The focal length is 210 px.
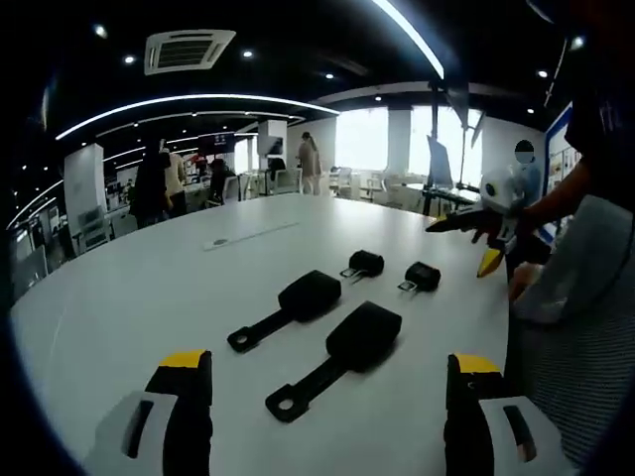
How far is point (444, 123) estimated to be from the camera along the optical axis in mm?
2808

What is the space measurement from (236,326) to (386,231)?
0.439m

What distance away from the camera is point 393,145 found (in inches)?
143.17

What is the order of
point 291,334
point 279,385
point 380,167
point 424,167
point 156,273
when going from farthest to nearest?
point 380,167 → point 424,167 → point 156,273 → point 291,334 → point 279,385

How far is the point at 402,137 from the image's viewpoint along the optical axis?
3.471 metres

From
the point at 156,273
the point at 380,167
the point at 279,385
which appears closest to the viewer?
the point at 279,385

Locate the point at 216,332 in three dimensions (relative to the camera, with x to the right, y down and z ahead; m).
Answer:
(-0.128, 0.090, 0.205)

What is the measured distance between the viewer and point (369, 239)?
1.596 ft

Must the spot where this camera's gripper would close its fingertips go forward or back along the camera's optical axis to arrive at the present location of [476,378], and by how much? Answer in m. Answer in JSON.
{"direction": "back", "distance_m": 0.052}

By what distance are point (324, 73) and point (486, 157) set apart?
326.1 centimetres

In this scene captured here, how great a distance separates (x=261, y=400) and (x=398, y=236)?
47.0cm

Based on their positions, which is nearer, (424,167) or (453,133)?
(453,133)

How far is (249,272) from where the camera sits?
336mm

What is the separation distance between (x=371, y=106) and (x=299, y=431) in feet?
16.093

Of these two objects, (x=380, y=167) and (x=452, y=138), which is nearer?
(x=452, y=138)

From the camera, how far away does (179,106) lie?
2657 millimetres

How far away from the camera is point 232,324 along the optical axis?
0.724 ft

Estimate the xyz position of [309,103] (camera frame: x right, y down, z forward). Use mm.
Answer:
(-452, -3531, 3996)

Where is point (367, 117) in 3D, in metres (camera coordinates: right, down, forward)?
(0.849, -2.953, 3.793)

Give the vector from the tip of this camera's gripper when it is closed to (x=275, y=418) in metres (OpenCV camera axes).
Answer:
(-0.046, 0.073, 0.010)

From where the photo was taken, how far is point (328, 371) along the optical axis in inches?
6.66

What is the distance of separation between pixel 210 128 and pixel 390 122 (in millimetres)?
4634

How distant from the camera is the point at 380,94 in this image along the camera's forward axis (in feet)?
11.102

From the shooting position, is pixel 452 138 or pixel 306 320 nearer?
pixel 306 320

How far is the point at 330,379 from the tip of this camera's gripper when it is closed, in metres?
0.072

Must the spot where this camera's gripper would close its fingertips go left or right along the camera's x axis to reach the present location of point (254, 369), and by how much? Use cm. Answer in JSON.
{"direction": "left", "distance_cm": 7.4}

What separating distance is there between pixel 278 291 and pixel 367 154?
4455 millimetres
